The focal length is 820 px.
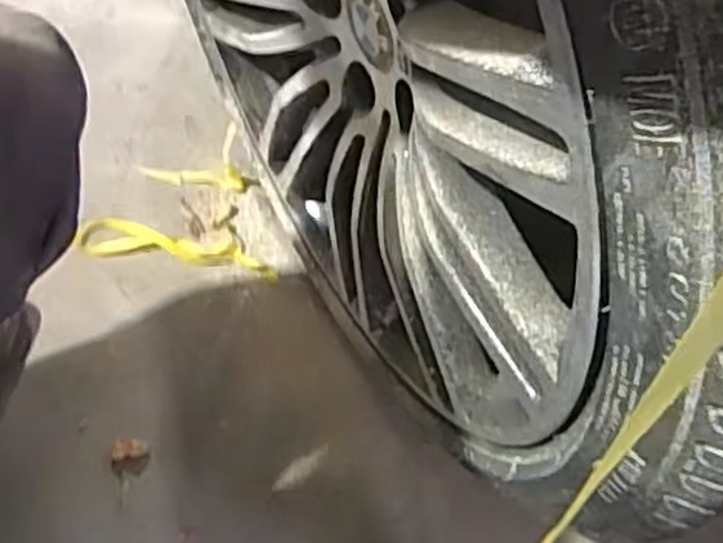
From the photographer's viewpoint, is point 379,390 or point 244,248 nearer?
point 379,390

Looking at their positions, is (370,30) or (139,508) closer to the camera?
(370,30)

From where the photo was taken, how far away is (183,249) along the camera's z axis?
0.789 m

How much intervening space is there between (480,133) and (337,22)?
222mm

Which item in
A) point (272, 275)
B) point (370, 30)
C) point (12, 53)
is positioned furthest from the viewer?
point (272, 275)

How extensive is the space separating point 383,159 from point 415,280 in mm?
80

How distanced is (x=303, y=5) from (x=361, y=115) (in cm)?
8.2

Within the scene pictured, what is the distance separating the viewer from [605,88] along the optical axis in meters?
0.244

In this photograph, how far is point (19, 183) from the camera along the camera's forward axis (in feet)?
1.438

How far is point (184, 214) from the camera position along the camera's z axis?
0.809 meters

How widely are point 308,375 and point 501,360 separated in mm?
315

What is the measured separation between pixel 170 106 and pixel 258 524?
1.508ft

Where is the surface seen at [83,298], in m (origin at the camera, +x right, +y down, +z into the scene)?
(-0.259, 0.025, 0.765)

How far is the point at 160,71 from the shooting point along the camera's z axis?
914mm

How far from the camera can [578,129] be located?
0.901 ft

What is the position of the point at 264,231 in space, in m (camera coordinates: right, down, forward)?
(-0.094, -0.039, 0.803)

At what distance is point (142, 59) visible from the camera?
3.020 ft

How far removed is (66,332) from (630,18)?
63.4 centimetres

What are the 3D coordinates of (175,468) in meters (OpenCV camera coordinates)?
(-0.154, 0.163, 0.683)

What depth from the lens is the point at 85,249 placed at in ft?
2.598

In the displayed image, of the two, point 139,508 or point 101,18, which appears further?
point 101,18

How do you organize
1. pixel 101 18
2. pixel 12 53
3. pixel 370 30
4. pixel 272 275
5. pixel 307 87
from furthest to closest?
pixel 101 18 > pixel 272 275 > pixel 307 87 > pixel 370 30 > pixel 12 53

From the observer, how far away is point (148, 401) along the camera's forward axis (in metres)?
0.709
